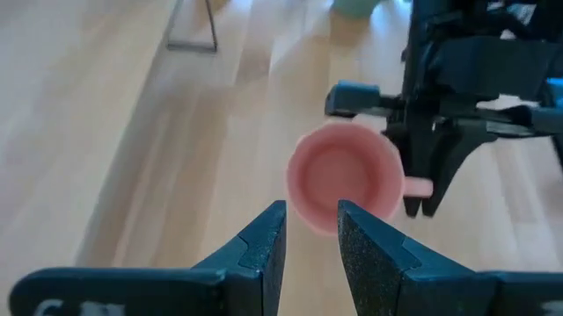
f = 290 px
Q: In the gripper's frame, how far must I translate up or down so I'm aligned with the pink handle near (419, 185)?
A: 4.1 cm down
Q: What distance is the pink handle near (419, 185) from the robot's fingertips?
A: 15.4 cm
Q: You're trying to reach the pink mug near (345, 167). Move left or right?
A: right
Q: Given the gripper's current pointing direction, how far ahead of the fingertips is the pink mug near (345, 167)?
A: 12.2 cm
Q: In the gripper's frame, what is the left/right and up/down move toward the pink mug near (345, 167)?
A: 3.9 cm right; 2.9 cm down
